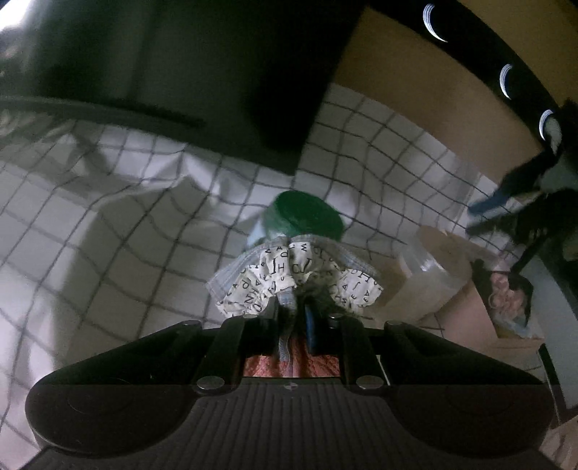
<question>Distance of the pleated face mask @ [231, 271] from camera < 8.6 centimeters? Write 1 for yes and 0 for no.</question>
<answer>0</answer>
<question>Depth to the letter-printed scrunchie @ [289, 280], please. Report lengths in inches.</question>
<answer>4.8 inches</answer>
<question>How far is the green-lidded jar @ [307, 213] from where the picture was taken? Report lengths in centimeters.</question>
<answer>21.5 centimeters</answer>
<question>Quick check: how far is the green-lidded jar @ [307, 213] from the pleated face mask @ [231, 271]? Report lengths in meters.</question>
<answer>0.099 meters</answer>
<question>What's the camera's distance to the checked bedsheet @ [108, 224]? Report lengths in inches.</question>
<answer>7.5 inches</answer>
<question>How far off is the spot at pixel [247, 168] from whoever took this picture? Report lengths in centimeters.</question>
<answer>32.0 centimeters</answer>
